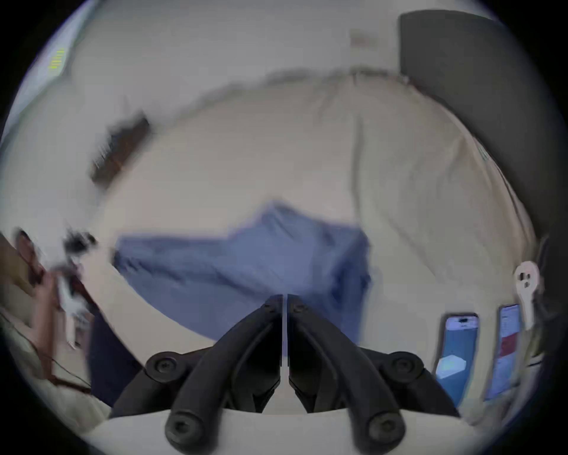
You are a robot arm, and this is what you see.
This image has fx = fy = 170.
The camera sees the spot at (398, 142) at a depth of 328 millimeters.
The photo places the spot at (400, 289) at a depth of 188 millimeters.
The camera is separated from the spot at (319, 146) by 370 millimeters.
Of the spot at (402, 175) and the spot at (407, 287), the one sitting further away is the spot at (402, 175).
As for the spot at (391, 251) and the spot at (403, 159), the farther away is the spot at (403, 159).
